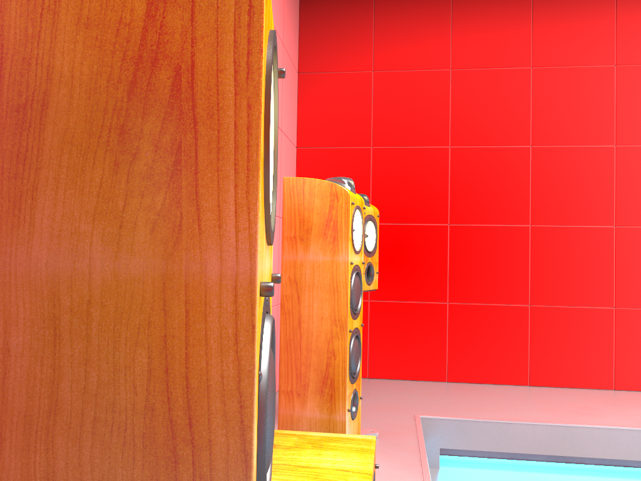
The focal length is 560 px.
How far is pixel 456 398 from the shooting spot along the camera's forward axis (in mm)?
3113

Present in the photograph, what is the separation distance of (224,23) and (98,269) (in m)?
0.16

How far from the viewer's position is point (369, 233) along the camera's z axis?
2.41m

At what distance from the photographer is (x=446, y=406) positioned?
116 inches

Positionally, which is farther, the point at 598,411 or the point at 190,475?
the point at 598,411

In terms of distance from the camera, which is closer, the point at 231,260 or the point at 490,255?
the point at 231,260

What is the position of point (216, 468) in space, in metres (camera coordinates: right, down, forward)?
(-0.06, 0.13, 0.32)

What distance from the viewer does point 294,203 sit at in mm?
1811

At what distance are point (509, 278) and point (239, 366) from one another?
3394 mm

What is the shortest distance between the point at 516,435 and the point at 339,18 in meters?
2.74

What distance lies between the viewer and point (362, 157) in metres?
3.63

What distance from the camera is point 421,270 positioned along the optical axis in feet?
11.7

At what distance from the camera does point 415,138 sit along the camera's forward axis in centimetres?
359

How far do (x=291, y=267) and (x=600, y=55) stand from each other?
2763 mm

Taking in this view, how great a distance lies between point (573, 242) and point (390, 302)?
1190mm

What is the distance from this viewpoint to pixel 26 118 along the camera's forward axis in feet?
1.07

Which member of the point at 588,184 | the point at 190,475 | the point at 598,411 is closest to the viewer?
the point at 190,475

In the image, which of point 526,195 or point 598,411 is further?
point 526,195

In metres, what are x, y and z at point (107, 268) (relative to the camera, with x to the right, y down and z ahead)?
(-0.12, 0.02, 0.33)

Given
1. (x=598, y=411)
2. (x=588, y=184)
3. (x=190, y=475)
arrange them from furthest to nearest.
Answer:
1. (x=588, y=184)
2. (x=598, y=411)
3. (x=190, y=475)

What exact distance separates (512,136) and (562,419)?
172 cm

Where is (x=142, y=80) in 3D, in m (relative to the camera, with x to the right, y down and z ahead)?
(-0.11, -0.09, 0.33)

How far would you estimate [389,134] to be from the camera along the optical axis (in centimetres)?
361
